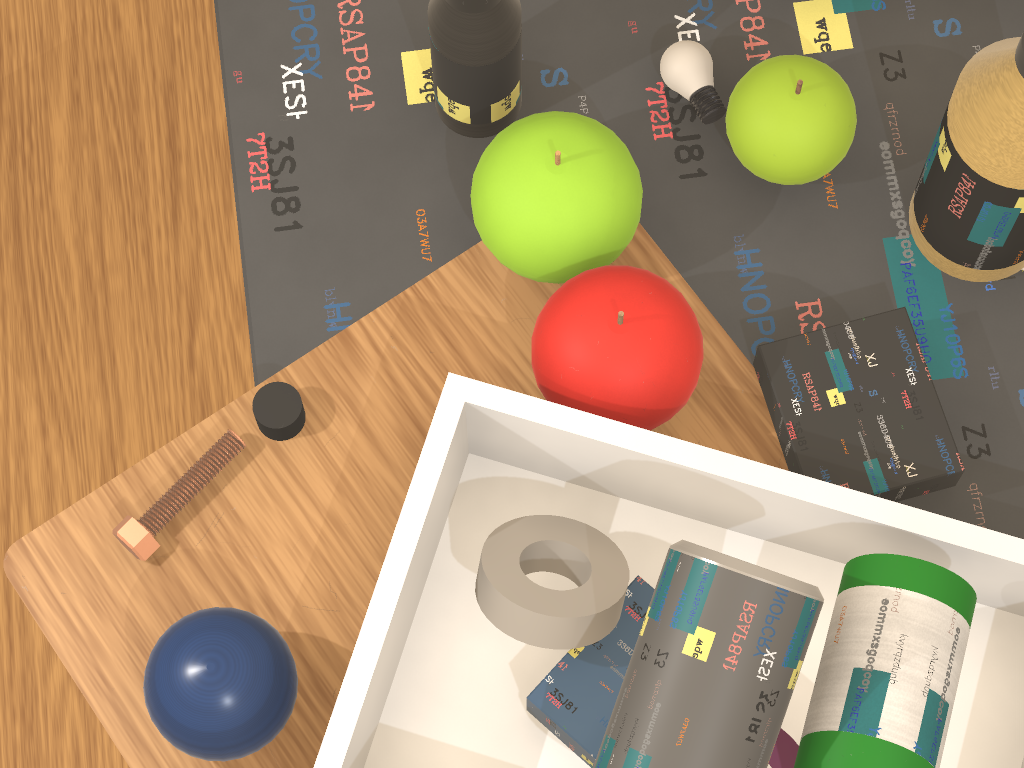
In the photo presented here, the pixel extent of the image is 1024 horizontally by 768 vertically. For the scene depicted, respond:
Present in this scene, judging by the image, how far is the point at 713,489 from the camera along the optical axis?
971 mm

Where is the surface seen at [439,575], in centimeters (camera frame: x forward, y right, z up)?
(101.1, -3.3, -8.8)

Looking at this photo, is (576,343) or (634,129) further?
(634,129)

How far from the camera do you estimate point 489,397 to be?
3.163 feet

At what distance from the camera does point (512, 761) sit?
982 millimetres

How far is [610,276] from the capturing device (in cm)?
99.3

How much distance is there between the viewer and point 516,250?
1.014m

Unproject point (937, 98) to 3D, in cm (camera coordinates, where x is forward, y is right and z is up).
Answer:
(109.6, 21.1, 14.2)

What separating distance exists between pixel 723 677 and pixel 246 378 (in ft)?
2.917

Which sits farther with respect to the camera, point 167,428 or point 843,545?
point 167,428

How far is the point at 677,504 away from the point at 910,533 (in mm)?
114

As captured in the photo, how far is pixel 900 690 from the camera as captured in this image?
0.890 metres

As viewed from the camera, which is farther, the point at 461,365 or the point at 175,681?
the point at 461,365

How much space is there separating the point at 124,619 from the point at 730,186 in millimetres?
357

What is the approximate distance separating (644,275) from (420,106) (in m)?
0.169

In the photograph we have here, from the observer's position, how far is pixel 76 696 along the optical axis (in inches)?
63.54

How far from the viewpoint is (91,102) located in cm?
177.9
